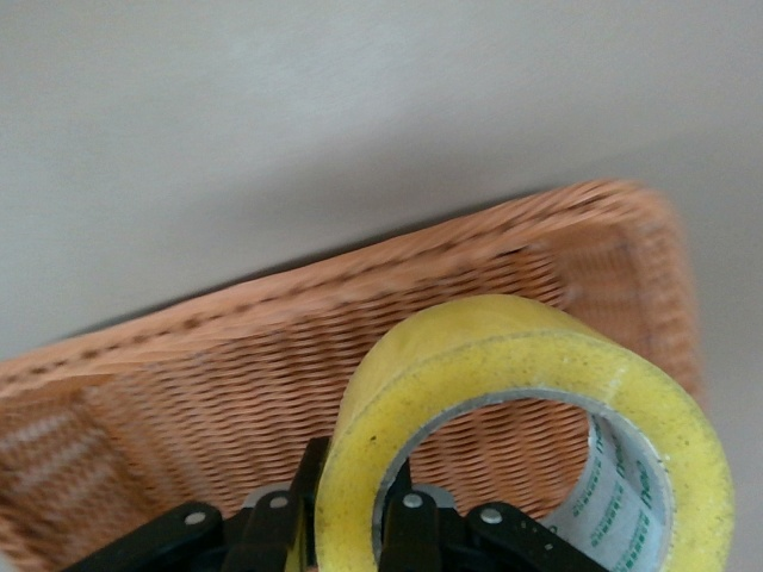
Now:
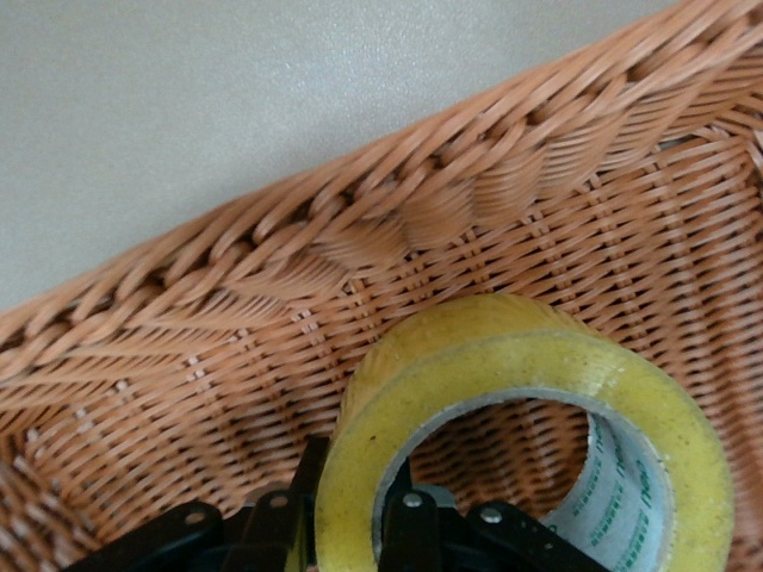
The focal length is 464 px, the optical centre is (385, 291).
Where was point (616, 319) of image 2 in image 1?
hidden
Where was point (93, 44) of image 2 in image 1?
[153, 161]
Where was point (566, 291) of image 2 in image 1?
hidden
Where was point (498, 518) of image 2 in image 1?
on the gripper
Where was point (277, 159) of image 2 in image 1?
[260, 236]
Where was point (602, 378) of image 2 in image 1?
moved
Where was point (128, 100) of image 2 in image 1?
[170, 194]
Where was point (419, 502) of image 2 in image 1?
on the gripper
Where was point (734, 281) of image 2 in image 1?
hidden
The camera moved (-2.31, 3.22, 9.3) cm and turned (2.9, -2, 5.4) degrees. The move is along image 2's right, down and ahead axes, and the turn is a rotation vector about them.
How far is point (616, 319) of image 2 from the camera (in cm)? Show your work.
In image 1: hidden, so can't triangulate
Depth ≈ 16.4 cm
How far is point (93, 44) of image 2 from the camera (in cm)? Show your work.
In image 1: (153, 161)
Lens distortion: small
Corrected for the turn = (153, 161) rotated by (-2.9, 2, -5.4) degrees = (166, 209)
Disparity in y = 209 - 44 = 165 px
Pixels from centre = 209 - 291 = -82 px
Depth = (focal length × move down - pixels from centre × move ahead) / disparity = (464 × 3.22 - (-82) × 9.3) / 165 = (1494.08 - (-762.6)) / 165 = 2256.68 / 165 = 13.7 cm
